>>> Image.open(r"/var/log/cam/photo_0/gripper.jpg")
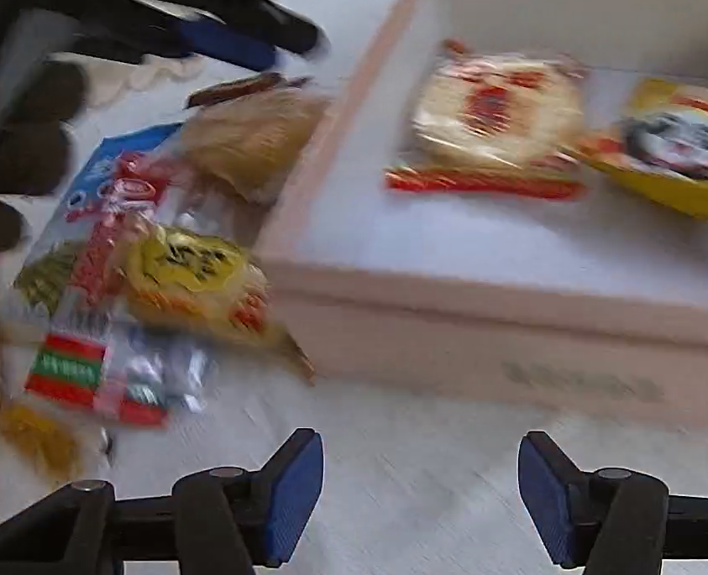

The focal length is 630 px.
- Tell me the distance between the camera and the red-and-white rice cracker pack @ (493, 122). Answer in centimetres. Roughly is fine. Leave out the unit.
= 25
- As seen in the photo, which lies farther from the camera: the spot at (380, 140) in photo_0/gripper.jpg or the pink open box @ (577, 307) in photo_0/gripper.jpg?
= spot at (380, 140) in photo_0/gripper.jpg
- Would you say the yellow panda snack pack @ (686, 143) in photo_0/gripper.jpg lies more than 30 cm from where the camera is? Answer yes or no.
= No.
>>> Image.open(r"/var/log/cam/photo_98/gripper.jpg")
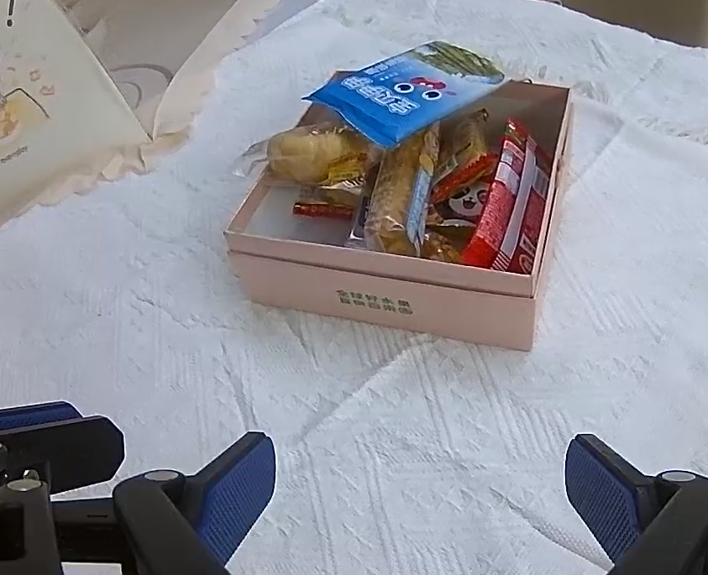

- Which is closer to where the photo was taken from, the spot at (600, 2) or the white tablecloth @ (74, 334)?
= white tablecloth @ (74, 334)
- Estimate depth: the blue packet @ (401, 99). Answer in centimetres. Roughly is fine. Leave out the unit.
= 41
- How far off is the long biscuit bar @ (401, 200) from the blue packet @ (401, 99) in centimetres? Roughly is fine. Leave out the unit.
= 7
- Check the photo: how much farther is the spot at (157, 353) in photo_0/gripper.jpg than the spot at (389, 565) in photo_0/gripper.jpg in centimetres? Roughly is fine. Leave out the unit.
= 7
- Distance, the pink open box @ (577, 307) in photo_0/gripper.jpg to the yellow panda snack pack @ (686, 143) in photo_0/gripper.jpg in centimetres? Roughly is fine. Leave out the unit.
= 11
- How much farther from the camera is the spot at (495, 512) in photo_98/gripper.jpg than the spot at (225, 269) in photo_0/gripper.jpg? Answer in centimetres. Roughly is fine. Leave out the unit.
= 7
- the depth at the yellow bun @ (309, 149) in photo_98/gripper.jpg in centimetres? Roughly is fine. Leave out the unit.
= 40
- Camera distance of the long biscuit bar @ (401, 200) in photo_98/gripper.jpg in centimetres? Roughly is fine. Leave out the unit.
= 39
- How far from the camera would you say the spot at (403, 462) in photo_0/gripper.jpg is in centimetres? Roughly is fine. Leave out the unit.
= 20
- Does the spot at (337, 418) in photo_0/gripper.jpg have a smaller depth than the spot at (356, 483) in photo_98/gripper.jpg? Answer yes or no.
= Yes.
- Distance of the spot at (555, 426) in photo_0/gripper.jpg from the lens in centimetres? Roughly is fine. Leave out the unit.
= 20
